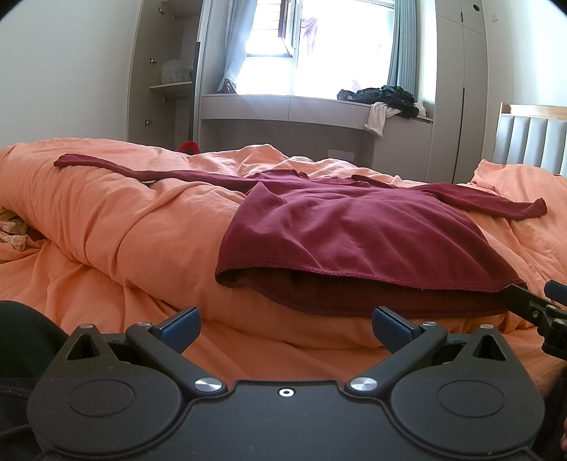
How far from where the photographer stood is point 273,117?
187.8 centimetres

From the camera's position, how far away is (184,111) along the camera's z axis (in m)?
2.35

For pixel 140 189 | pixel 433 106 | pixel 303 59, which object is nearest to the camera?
pixel 140 189

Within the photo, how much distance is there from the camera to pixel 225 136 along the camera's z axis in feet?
7.98

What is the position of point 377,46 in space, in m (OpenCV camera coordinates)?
(1.015, -2.299, 2.260)

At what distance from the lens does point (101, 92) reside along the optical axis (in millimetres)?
1293

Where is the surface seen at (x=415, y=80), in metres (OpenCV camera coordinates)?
(1.229, -1.620, 1.982)

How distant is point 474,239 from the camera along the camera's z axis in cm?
30.0

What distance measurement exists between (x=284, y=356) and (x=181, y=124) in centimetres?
279.1

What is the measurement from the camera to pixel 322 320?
0.26 metres

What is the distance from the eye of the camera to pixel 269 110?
6.090 ft

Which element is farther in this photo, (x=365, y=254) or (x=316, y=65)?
(x=316, y=65)

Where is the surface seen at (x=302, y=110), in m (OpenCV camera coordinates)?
(0.104, -1.047, 1.840)

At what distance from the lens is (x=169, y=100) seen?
2.14 meters

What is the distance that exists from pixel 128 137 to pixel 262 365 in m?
2.20

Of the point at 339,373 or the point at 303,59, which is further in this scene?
the point at 303,59

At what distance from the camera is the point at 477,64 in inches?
57.33

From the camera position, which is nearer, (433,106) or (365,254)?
(365,254)

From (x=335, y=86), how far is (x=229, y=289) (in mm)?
2907

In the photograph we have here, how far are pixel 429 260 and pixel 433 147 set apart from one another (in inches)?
80.78

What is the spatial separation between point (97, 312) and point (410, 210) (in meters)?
0.48

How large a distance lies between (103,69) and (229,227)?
2.02 metres

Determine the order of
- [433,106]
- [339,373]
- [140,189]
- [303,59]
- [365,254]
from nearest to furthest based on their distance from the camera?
[339,373] < [365,254] < [140,189] < [433,106] < [303,59]
